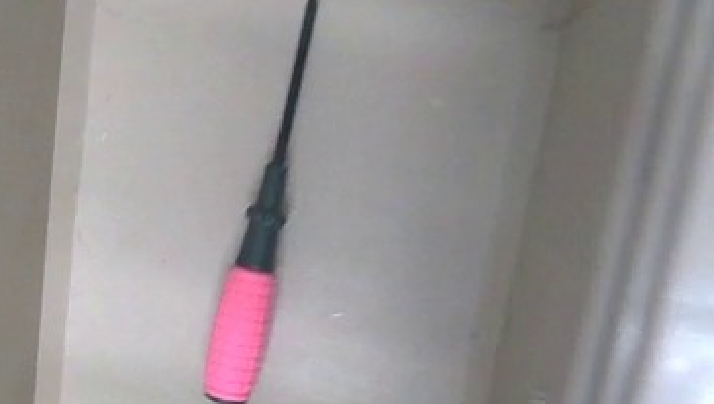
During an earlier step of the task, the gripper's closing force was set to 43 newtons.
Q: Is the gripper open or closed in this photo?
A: Not discernible from this view
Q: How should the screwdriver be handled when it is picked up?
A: It should be grasped firmly by its handle, with the tip kept pointed away from people.
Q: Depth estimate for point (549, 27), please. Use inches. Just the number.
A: 13.5
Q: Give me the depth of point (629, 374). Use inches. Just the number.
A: 7.1
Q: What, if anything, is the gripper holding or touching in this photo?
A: Cannot be determined; no gripper clearly visible
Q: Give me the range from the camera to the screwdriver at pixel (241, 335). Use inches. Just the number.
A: 13.6
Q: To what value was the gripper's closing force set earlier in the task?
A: 43 newtons
